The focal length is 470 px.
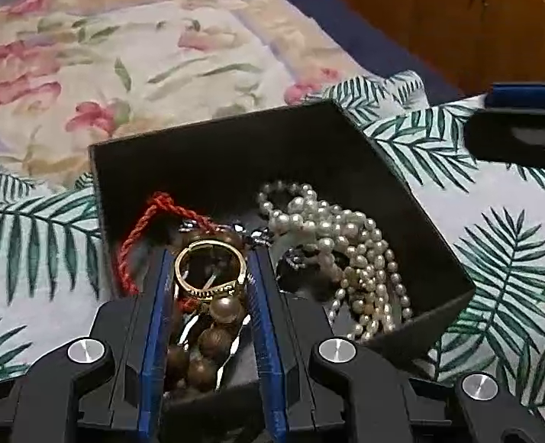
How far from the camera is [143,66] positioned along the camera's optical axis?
88.0 centimetres

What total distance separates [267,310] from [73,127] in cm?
73.1

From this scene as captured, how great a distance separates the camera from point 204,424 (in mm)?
162

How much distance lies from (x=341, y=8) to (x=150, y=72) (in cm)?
56.6

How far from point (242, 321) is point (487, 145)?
11.4cm

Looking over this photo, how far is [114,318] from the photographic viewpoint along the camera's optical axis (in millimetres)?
94

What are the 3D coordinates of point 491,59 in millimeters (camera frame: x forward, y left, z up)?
(1264, -683, 462)

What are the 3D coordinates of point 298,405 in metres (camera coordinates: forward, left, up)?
(0.078, -0.005, -0.032)

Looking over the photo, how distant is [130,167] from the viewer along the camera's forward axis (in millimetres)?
215

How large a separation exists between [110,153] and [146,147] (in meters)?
0.017

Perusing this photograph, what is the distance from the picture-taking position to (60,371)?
0.239 feet

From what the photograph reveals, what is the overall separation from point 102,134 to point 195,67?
261 millimetres

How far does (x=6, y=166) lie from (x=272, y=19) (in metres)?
0.709

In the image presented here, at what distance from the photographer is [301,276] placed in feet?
0.711

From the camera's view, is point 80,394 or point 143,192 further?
point 143,192

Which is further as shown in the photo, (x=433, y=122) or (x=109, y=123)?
(x=109, y=123)

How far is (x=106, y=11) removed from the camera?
3.405 ft

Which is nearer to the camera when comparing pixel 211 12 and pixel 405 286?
pixel 405 286

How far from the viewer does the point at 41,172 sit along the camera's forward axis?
0.634 m

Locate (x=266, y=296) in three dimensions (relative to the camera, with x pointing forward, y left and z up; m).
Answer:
(0.106, 0.001, -0.017)

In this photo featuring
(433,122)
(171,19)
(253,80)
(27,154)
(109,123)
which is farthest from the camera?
(171,19)

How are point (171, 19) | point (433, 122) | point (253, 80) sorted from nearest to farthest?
point (433, 122), point (253, 80), point (171, 19)

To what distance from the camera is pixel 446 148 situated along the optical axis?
310 millimetres
